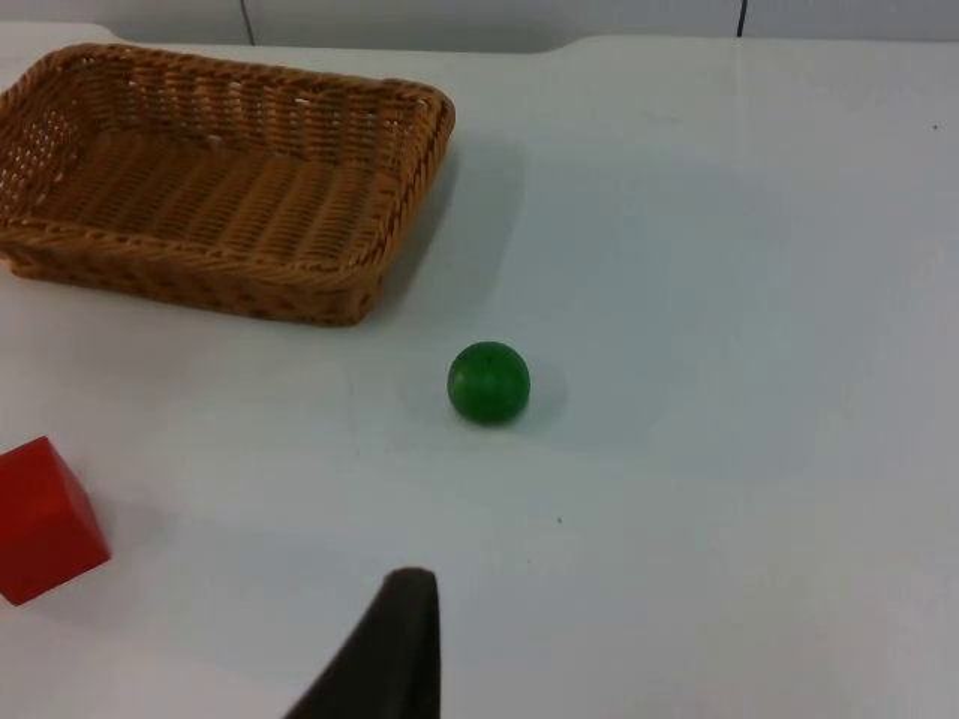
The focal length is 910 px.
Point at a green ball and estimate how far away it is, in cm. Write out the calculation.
Pixel: (487, 382)
Endpoints: (448, 382), (529, 382)
Span in pixels = 529 − 448 = 81 px
Actual span ≈ 4.1 cm
Depth = focal length × actual span / span in pixels = 910 × 4.1 / 81 = 46.1 cm
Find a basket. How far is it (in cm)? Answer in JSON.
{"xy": [241, 187], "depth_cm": 60.5}
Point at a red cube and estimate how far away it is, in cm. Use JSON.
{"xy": [51, 538], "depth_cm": 40.4}
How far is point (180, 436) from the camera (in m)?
0.49
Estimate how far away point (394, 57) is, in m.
0.73
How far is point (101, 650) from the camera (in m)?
0.41
